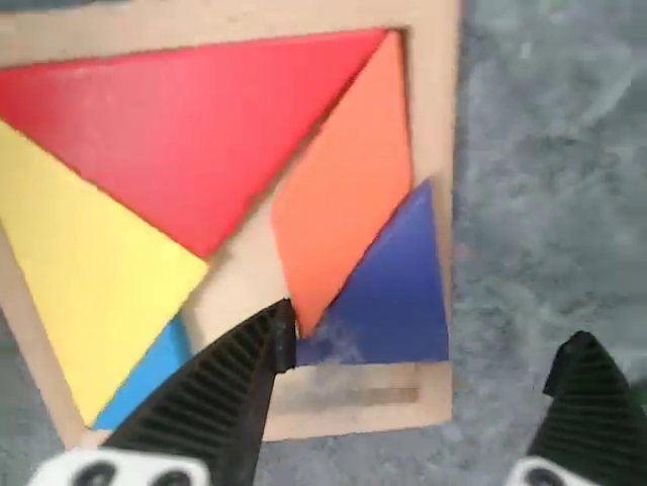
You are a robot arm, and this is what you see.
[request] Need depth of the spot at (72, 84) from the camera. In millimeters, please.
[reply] 113 mm
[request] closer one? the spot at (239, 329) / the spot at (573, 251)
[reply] the spot at (239, 329)
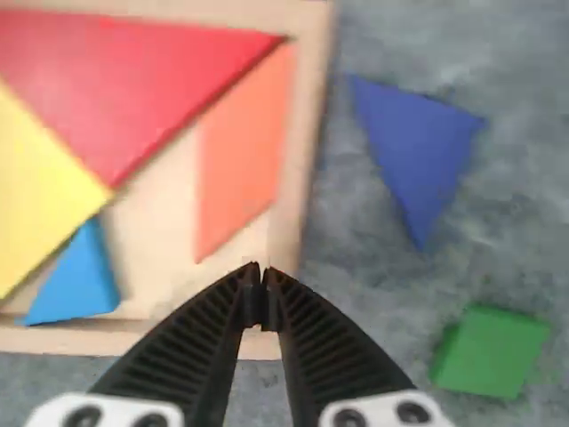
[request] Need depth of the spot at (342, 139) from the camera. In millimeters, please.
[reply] 142 mm
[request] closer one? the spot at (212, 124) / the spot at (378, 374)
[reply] the spot at (378, 374)
